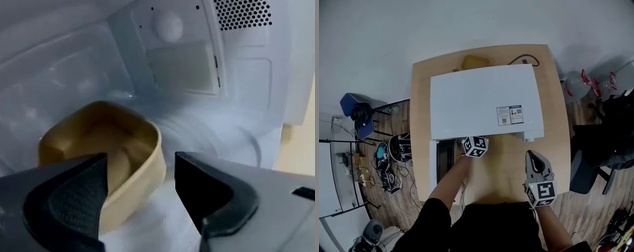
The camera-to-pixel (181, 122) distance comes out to 7.1 inches.
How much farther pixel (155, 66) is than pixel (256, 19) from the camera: 4.3 inches.
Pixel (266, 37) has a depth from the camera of 3.6 inches.
